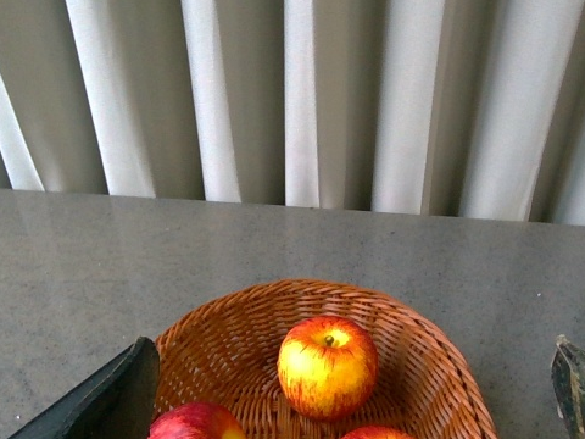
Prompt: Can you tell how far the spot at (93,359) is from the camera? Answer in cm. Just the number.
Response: 44.1

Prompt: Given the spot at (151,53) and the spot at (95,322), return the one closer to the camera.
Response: spot at (95,322)

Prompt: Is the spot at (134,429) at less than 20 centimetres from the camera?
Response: Yep.

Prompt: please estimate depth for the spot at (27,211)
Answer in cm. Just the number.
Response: 71.9

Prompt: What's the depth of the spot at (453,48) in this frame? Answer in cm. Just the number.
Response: 59.8

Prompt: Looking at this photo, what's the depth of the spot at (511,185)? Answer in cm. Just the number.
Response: 65.6

